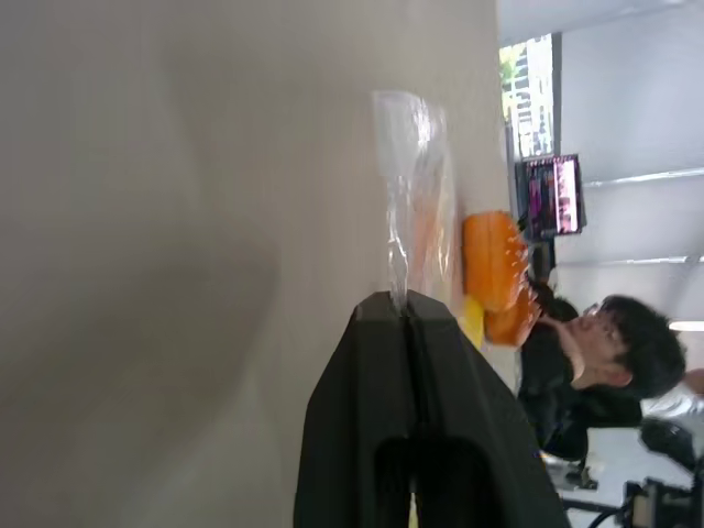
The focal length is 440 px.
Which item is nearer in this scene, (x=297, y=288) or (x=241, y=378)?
(x=241, y=378)

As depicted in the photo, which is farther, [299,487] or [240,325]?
[240,325]

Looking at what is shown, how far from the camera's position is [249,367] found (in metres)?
0.089

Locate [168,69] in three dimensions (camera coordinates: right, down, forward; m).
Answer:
(-0.033, -0.036, 0.077)

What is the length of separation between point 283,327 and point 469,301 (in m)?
0.262

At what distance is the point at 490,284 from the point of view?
316 mm

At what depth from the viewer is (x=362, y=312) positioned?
0.265 feet

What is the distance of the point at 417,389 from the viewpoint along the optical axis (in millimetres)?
68

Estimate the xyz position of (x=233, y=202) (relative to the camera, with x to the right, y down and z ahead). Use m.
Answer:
(-0.024, -0.013, 0.090)

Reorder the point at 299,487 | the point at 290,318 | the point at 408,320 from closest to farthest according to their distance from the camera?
the point at 299,487 → the point at 408,320 → the point at 290,318

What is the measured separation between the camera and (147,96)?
74mm

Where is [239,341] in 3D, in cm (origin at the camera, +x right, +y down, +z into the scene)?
(-2.3, 1.5, 8.7)

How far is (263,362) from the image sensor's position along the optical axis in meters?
0.093

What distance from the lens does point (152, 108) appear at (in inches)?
2.92

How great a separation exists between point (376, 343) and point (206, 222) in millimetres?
40

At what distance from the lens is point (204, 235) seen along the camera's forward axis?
82 mm

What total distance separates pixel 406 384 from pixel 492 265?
10.39 inches

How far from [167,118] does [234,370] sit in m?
0.048

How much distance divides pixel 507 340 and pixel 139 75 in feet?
1.238

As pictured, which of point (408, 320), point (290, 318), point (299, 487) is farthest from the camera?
point (290, 318)

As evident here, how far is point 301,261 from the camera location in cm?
10.9

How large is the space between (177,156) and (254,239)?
2.4 cm

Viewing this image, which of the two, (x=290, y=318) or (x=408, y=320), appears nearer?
(x=408, y=320)
